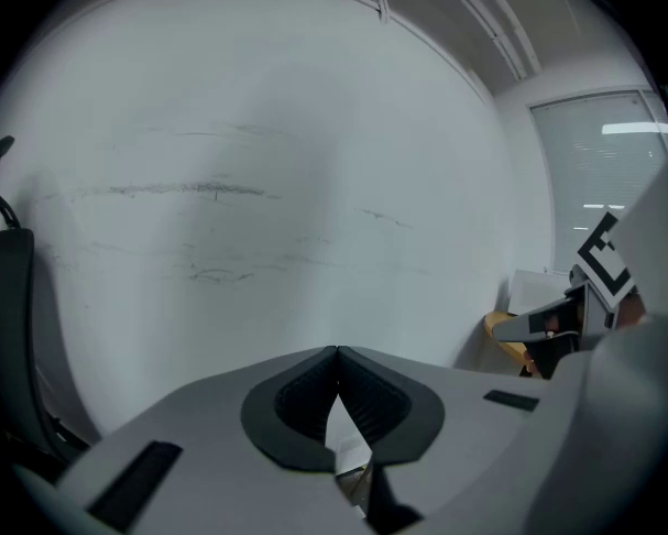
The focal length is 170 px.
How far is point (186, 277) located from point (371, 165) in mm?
367

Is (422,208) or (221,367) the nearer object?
(221,367)

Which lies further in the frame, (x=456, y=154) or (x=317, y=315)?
(x=456, y=154)

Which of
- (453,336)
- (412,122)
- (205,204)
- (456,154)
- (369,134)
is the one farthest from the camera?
(453,336)

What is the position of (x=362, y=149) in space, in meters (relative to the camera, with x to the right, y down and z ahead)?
(0.054, -0.227, 0.275)

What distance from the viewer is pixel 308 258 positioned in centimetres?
26.4

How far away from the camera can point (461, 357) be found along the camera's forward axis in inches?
22.01

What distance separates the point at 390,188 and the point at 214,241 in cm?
32.6

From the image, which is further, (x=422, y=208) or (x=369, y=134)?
(x=422, y=208)

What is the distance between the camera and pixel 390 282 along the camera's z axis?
333mm

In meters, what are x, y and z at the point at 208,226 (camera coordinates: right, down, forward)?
(-0.178, -0.058, 0.201)

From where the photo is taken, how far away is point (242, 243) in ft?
0.733

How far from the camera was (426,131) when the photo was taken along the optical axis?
0.335m

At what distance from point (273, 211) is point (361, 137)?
0.226 metres

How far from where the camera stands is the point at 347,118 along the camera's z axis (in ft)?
0.833

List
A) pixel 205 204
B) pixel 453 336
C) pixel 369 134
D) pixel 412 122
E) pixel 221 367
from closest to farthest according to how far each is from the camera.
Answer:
1. pixel 205 204
2. pixel 221 367
3. pixel 369 134
4. pixel 412 122
5. pixel 453 336

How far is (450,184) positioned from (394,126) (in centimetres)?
23.6

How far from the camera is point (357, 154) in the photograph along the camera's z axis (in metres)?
0.272

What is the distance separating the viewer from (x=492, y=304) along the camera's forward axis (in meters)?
0.650

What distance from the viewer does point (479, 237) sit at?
49.0cm

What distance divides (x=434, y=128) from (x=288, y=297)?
583mm

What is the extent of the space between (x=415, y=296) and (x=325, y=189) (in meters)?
0.310

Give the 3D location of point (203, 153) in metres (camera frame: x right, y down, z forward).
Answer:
(-0.195, -0.168, 0.180)
